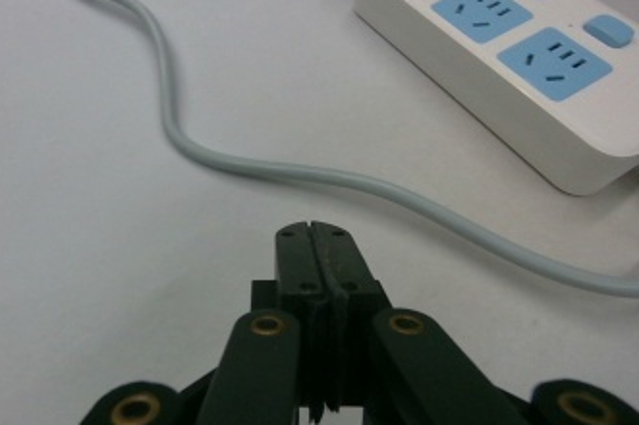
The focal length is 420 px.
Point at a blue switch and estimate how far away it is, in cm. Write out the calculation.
Location: (605, 28)
Edges: (593, 19), (628, 42)
Apparent span = √((628 − 593)² + (42 − 19)²) = 42 px
Physical span ≈ 1.8 cm
Distance from the camera = focal length × physical span / apparent span = 420 × 1.8 / 42 = 18.0 cm
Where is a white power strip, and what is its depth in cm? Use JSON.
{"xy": [560, 74], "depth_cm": 17.5}
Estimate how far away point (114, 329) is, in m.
0.17
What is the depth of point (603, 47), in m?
0.18
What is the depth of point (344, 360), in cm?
7.9
